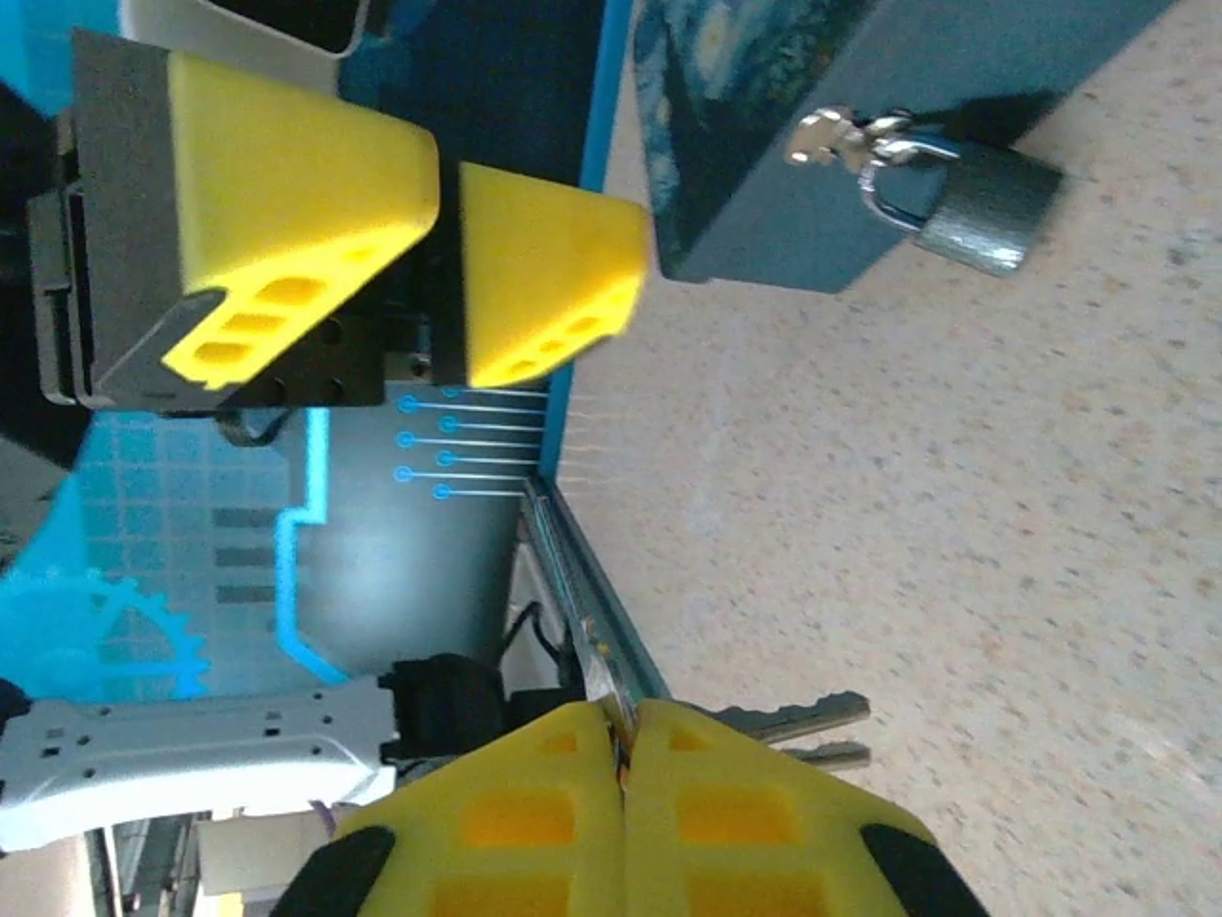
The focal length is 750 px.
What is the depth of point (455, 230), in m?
0.19
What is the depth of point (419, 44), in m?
0.59
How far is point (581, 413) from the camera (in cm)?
61.3
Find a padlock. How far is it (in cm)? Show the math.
Position in the image: (995, 201)
Edge pixels: (870, 162), (1037, 226)
Apparent size = √((1037 - 870)² + (226 - 162)²) = 179 px
True size ≈ 4.9 cm
Distance from the camera = focal length · true size / apparent size = 750 · 4.9 / 179 = 20.5 cm
